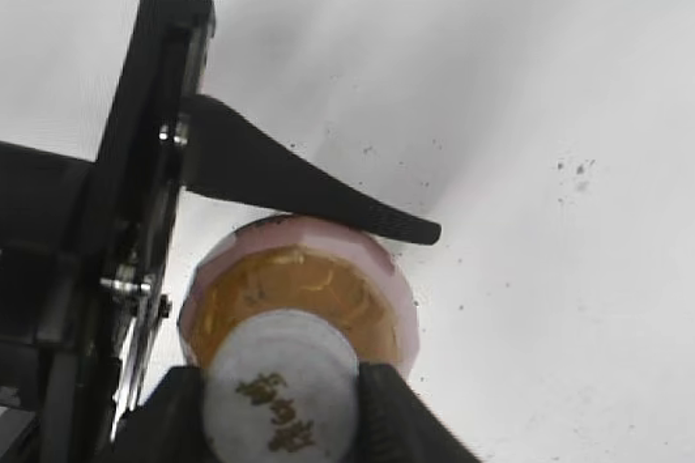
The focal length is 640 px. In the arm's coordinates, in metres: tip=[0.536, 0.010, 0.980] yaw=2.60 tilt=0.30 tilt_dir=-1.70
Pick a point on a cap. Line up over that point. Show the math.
Cap: at (281, 415)
Spot straight below the gripper: (283, 417)
Gap right in the image ≈ 0.001 m
Gap up in the image ≈ 0.005 m
Image right, in the arm's axes = (cos(yaw), sin(yaw)) = (cos(2.60), sin(2.60)) = (-0.857, 0.516)
Image up, in the arm's axes = (-sin(yaw), cos(yaw)) = (-0.516, -0.857)
Move = gap right × image right + gap up × image up = 0.001 × (-0.857, 0.516) + 0.005 × (-0.516, -0.857) = (-0.003, -0.004) m
New position = tip + move = (0.536, 0.010) + (-0.003, -0.004) = (0.533, 0.006) m
Length of the move = √((-0.003)² + (-0.004)²) = 0.005 m
Already lined up (within 0.02 m)? 0.005 < 0.02, so yes
